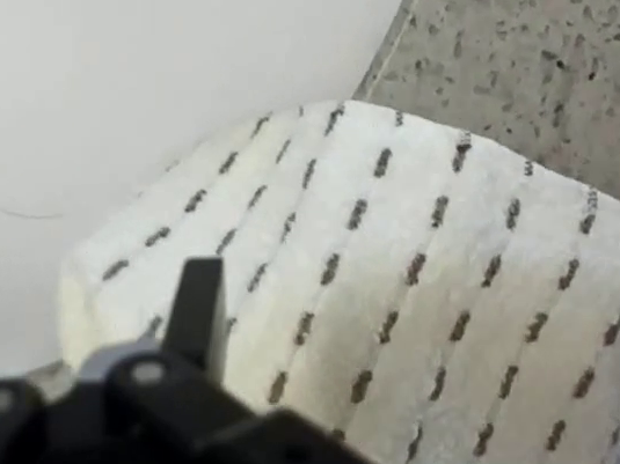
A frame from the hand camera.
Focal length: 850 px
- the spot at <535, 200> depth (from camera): 10.0 in
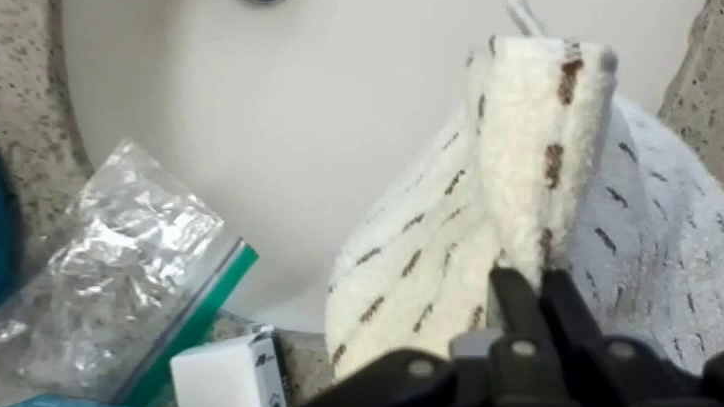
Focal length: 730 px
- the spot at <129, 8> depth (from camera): 17.2 in
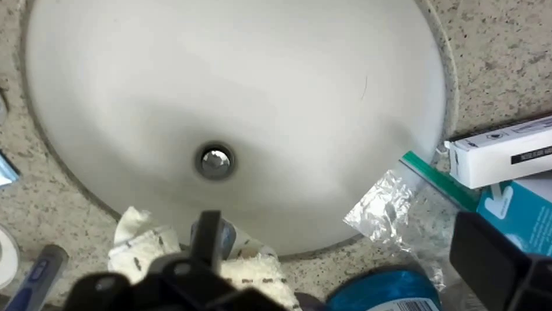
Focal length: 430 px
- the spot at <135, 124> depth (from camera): 17.6 in
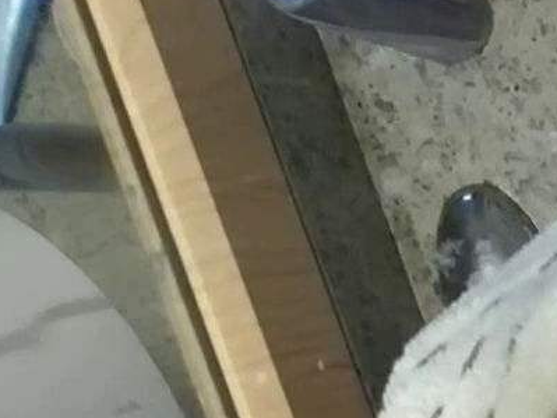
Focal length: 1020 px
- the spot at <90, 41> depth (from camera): 13.6 in
